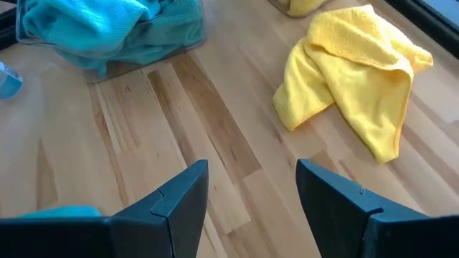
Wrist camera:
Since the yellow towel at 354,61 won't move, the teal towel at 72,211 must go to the right in the image to meet it.
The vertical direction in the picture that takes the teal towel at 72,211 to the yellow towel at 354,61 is up.
